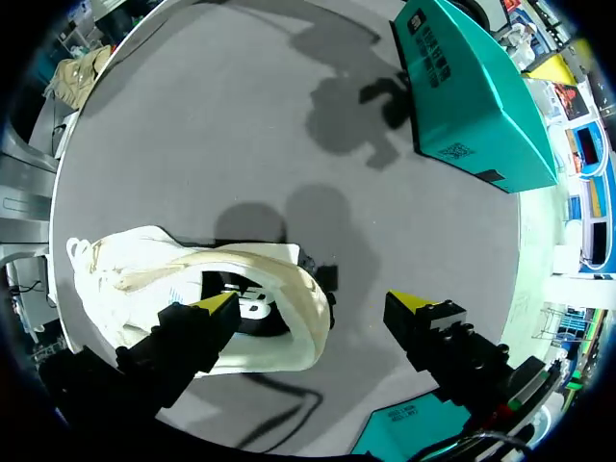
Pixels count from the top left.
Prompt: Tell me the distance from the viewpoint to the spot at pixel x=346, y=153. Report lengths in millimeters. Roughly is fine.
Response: roughly 219mm

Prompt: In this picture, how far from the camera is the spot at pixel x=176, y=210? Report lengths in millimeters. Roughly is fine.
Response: roughly 184mm

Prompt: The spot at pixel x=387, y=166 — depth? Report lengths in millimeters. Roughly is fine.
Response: roughly 228mm

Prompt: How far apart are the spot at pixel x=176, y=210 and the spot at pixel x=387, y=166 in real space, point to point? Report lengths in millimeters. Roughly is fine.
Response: roughly 245mm

